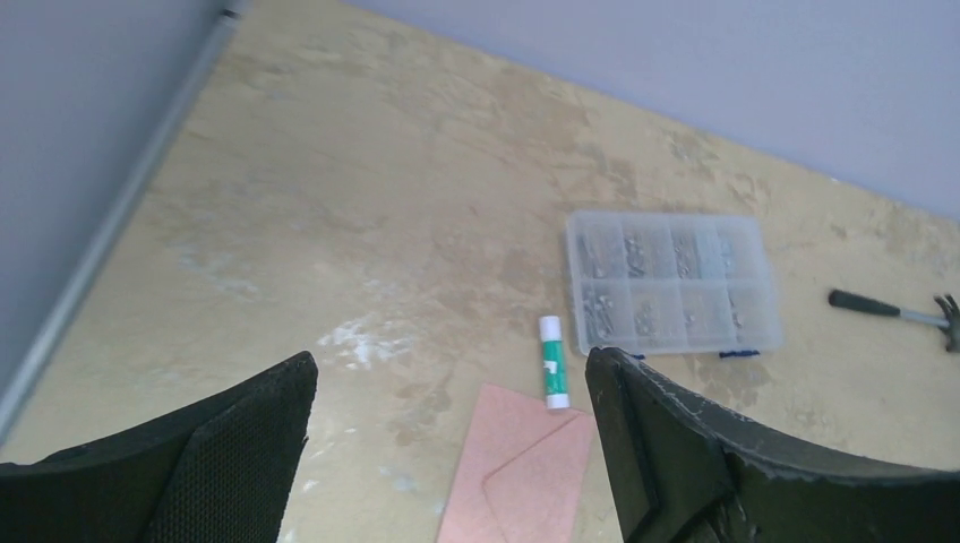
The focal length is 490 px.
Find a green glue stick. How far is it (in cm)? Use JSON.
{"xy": [555, 370], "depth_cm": 43.4}
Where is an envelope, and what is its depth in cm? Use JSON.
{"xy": [514, 494], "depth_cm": 41.2}
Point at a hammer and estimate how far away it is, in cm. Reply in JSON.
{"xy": [841, 299], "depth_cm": 52.7}
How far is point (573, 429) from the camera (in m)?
0.438
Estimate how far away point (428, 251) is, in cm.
46.0
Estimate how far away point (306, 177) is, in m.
0.458
